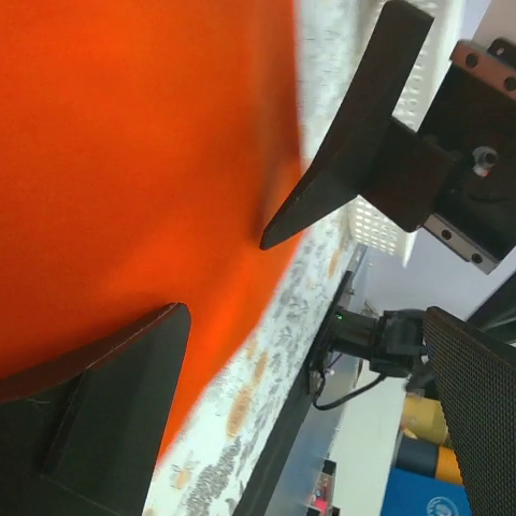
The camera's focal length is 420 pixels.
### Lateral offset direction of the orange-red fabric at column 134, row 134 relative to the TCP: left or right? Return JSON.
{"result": "left"}

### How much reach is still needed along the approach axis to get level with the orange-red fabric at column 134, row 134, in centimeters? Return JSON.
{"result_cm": 3.4}

